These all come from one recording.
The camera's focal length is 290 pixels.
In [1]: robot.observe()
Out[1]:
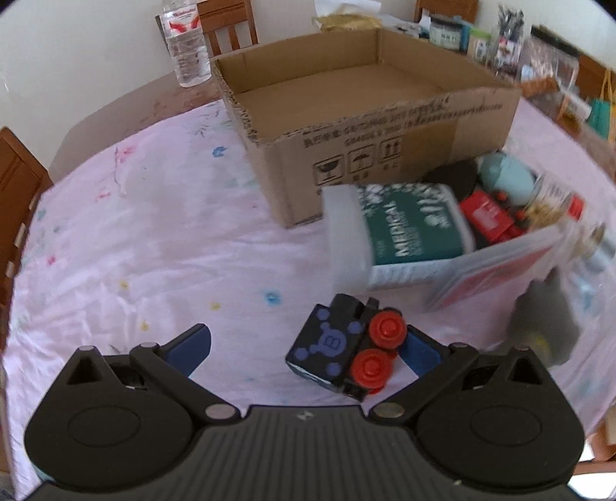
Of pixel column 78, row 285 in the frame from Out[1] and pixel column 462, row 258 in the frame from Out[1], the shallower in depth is pixel column 462, row 258 in the frame from Out[1].
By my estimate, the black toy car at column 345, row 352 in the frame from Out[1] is 5.1 inches from the camera.
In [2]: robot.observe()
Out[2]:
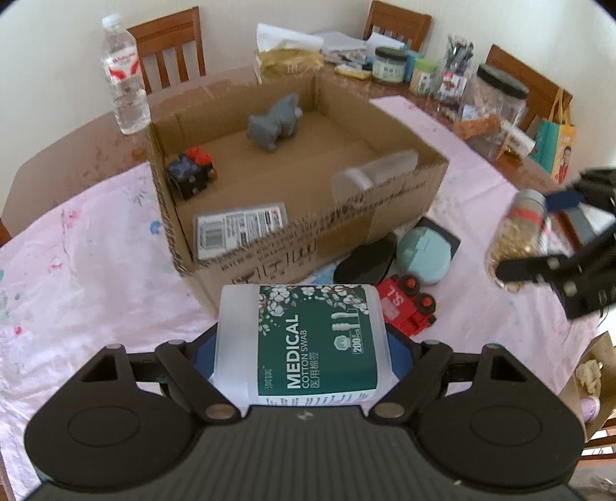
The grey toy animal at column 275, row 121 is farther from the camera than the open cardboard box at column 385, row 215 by 2.7 inches.
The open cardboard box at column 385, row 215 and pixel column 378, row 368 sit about 6.2 inches from each other.
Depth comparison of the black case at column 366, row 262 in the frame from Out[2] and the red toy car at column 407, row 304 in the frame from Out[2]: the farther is the black case.
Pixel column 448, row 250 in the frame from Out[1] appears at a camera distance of 5.5 inches.
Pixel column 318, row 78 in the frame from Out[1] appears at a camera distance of 13.0 inches.
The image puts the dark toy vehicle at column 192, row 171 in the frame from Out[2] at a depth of 10.5 inches.
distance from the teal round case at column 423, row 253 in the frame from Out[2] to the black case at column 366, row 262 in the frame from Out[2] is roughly 2.0 inches
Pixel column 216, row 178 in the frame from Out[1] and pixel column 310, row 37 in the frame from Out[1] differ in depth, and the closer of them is pixel column 216, row 178 in the frame from Out[1].
